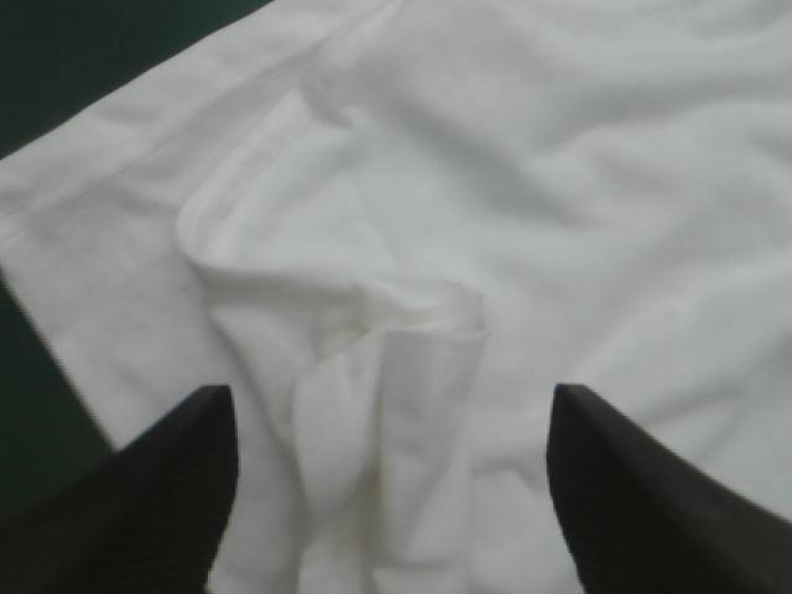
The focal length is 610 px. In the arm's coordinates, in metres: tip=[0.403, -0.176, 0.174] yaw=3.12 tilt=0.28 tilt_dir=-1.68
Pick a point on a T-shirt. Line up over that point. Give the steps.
T-shirt: pixel (408, 335)
Spot straight below the gripper: (389, 343)
Gap right in the picture ~ 0.006 m
Gap up in the picture ~ 0.003 m
Picture right, in the arm's axes = (cos(yaw), sin(yaw)) = (cos(3.12), sin(3.12)) = (-1.000, 0.022)
Picture up, in the arm's axes = (-sin(yaw), cos(yaw)) = (-0.022, -1.000)
Move = gap right * picture right + gap up * picture up = 0.006 * (-1.000, 0.022) + 0.003 * (-0.022, -1.000) = (-0.006, -0.003) m
Target = tip + move = (0.403, -0.176) + (-0.006, -0.003) = (0.397, -0.179) m
Length of the move = sqrt((-0.006)**2 + (-0.003)**2) = 0.007 m
Already lined up (within 0.02 m)? 0.007 < 0.02, so yes
